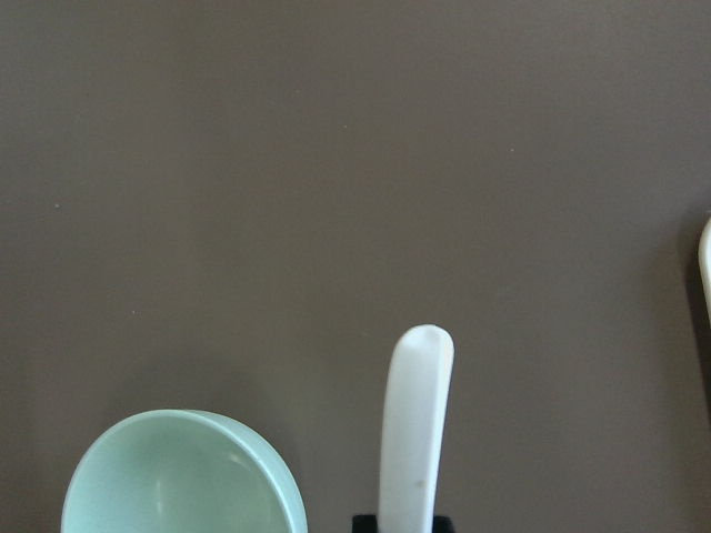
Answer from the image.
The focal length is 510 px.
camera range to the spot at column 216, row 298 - 31.4 centimeters
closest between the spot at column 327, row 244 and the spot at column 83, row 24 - The spot at column 327, row 244
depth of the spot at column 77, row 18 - 35.3 centimeters
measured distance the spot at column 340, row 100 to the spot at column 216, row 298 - 14.0 centimeters
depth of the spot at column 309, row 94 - 30.3 centimeters
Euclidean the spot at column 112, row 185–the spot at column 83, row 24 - 11.7 centimeters
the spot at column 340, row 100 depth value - 29.8 centimeters
